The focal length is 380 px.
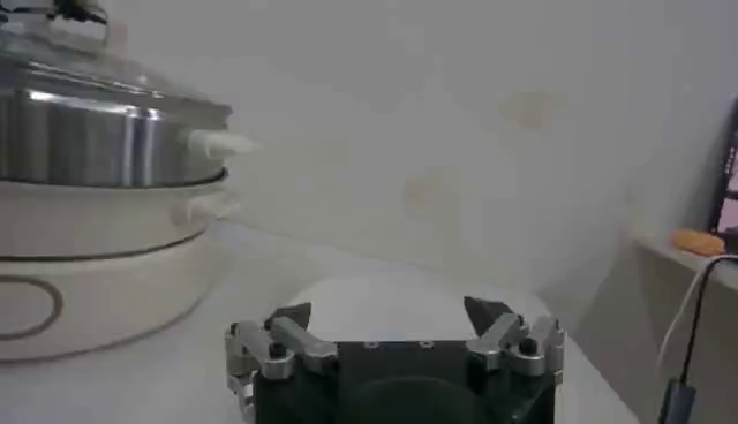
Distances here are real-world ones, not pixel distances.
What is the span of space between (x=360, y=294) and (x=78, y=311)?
303mm

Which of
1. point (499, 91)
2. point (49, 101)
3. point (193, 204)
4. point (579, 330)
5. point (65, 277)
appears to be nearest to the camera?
point (49, 101)

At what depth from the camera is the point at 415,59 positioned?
0.633m

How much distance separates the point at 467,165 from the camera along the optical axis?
2.174 feet

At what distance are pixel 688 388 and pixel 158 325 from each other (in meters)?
0.621

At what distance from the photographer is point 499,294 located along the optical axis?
26.12 inches

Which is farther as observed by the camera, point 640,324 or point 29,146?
point 640,324

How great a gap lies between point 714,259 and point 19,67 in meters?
0.764

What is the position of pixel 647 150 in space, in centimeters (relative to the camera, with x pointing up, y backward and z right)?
(11.6, -64.1, 47.6)

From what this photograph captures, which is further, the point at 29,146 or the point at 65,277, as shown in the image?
the point at 65,277

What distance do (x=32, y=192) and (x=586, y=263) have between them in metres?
0.767

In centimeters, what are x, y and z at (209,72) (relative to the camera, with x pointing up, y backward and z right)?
(25.8, -66.3, -28.8)

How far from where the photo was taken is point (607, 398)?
0.415 metres

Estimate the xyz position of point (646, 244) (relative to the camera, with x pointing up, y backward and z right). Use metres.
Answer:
(-0.048, -0.653, 0.483)

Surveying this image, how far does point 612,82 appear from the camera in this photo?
623 millimetres

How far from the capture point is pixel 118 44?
663 mm

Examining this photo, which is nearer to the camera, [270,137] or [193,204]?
[193,204]

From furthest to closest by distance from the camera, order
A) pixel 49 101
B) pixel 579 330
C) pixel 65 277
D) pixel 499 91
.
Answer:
pixel 579 330 > pixel 499 91 > pixel 65 277 > pixel 49 101

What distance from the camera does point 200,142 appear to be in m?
0.332

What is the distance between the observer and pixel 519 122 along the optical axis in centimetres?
64.4

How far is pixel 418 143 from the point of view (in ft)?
2.164

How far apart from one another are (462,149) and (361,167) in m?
0.181

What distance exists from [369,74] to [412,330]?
426 millimetres
